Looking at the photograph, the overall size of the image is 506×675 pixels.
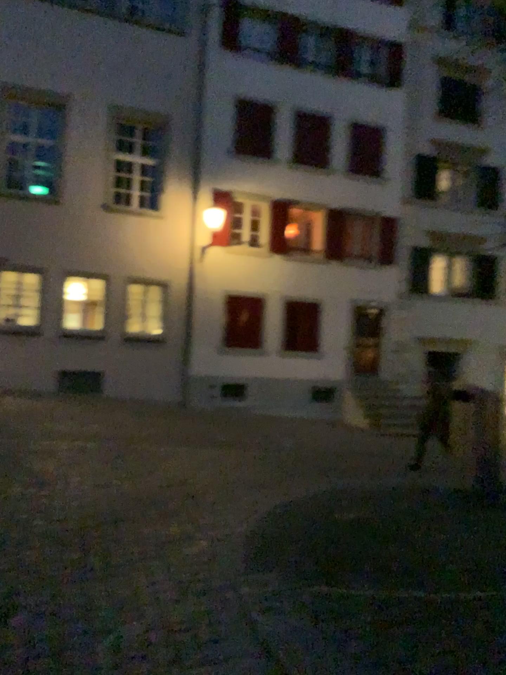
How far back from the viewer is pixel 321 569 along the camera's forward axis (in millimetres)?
3367

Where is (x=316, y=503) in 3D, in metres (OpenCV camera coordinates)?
(0.54, 1.46, 4.77)

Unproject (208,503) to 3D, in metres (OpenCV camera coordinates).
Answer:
(-0.37, 1.48, 4.85)

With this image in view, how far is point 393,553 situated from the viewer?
3.77m

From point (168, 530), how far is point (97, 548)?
630mm

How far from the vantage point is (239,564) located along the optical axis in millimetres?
3482

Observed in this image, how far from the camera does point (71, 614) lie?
8.97 ft

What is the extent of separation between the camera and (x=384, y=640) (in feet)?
8.13

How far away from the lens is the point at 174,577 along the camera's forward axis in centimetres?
328

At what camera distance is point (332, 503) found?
484 centimetres

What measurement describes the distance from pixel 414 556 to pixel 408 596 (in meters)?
0.75

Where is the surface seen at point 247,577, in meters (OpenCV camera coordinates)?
(-0.02, 1.41, 3.24)

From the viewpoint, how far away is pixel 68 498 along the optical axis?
4594 millimetres

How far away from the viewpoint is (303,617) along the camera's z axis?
2666mm
